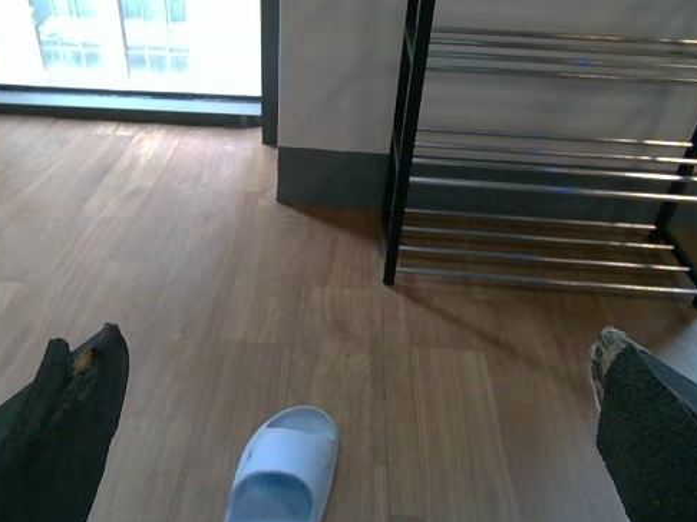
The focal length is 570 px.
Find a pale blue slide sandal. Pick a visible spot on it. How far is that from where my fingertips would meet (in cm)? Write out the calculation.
Where the fingertips would meet: pixel (353, 345), depth ≈ 10.2 cm
Pale blue slide sandal: pixel (283, 481), depth ≈ 58.8 cm
Forward = object depth - fingertip depth = 58.8 - 10.2 = 48.6 cm
Right of the fingertips ≈ -3.0 cm
Down from the fingertips ≈ 24.3 cm
Total distance = √(forward² + right² + down²) = √(48.6² + (-3.0)² + 24.3²) = 54.4 cm
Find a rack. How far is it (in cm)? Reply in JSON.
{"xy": [653, 174], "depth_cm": 91.8}
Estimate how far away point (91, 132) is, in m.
1.327
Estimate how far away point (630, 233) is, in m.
1.024
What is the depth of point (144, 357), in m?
0.743
